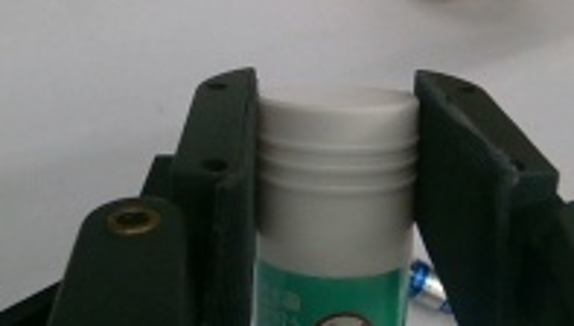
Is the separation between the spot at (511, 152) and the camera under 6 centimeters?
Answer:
No
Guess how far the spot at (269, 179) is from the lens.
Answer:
Approx. 9.6 centimeters
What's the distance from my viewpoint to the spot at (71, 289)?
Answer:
Approx. 6.3 centimeters
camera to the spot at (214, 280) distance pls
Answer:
Approx. 7.7 centimeters
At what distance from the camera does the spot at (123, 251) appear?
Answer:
Approx. 6.8 centimeters
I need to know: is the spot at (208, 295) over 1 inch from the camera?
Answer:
Yes
